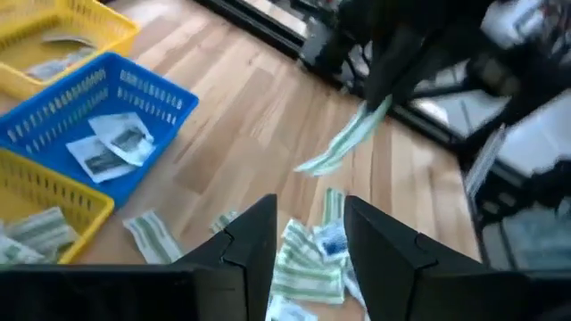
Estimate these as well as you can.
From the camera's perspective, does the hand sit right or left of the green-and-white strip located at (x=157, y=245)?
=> right
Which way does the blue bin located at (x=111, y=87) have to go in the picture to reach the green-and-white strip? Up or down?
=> down
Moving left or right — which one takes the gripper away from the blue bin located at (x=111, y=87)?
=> right
